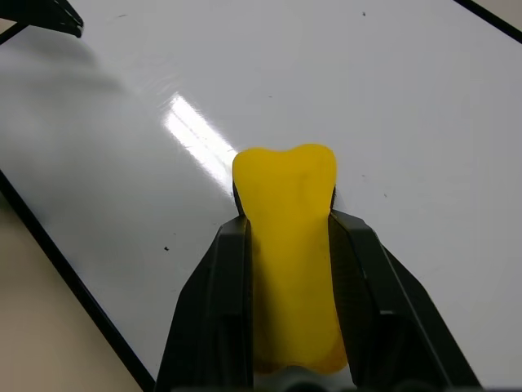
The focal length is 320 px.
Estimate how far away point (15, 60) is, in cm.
14.8
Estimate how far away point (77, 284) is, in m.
0.121
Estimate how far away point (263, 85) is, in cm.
14.1
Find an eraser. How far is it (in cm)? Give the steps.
Location: (287, 237)
Edge pixels: (284, 151), (294, 364)
Size in the image = √((294 − 284)² + (364 − 151)²) = 213 px
Real size ≈ 6.3 cm
Distance from the camera = focal length × real size ÷ size in the image = 320 × 6.3 ÷ 213 = 9.5 cm
